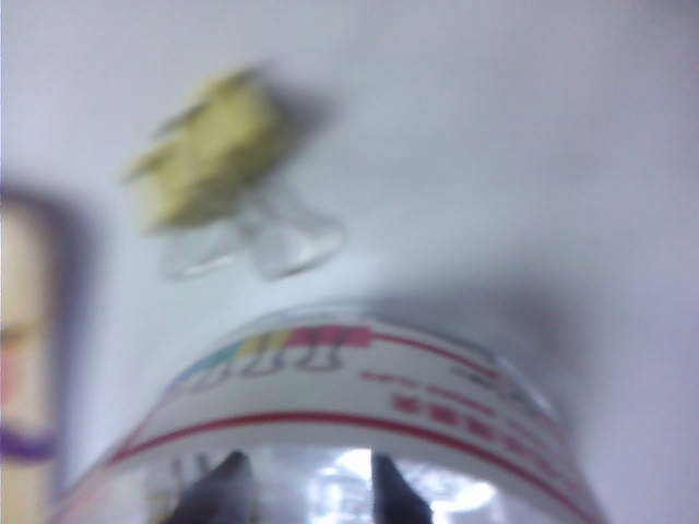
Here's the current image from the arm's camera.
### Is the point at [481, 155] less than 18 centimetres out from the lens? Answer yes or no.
yes

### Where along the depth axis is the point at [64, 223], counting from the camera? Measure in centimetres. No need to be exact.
Around 10 centimetres.

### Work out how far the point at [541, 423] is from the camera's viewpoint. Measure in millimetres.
The depth is 103 millimetres.

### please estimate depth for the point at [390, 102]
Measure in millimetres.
It's roughly 88 millimetres from the lens.

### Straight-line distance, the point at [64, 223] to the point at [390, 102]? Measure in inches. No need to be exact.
That's roughly 3 inches.

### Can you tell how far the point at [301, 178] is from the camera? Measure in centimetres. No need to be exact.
Estimated at 9 centimetres.

